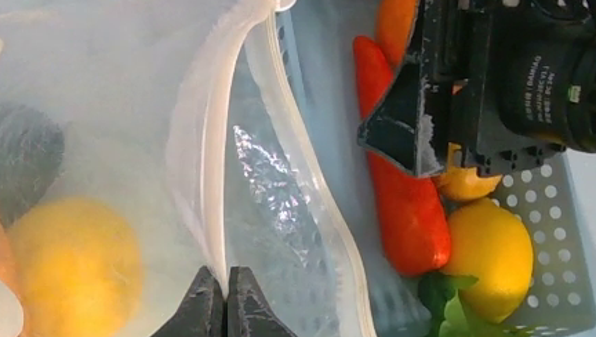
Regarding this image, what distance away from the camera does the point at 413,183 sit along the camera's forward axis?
16.07 inches

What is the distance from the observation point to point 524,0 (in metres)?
0.299

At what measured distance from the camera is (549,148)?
0.334m

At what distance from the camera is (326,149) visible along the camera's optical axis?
0.424 m

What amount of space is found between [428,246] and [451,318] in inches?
2.07

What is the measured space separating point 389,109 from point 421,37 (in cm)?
5.3

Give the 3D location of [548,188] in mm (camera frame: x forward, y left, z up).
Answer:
(435, -173, -15)

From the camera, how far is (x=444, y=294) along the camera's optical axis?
395 millimetres

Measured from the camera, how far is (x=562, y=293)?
0.424 meters

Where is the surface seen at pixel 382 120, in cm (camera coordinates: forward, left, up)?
(36.8, -5.0, 2.8)

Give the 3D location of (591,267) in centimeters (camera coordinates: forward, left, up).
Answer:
(41.5, -19.5, -6.7)

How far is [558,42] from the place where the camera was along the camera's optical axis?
28.4 cm

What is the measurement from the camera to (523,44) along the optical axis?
0.297m

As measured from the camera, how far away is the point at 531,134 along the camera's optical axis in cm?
30.4
